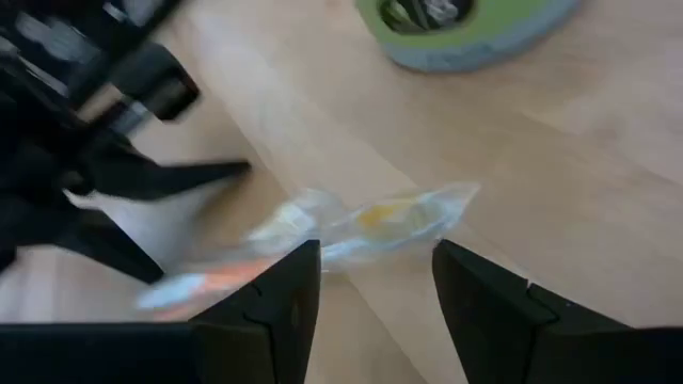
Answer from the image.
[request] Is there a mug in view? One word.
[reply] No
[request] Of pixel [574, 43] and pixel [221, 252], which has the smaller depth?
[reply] pixel [574, 43]
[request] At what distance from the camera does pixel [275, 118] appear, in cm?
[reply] 22.1
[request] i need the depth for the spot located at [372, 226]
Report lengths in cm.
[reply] 14.6
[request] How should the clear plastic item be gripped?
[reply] Gently, across its narrow width
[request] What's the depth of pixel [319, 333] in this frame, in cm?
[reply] 13.6
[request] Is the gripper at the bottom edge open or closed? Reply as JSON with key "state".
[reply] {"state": "open"}
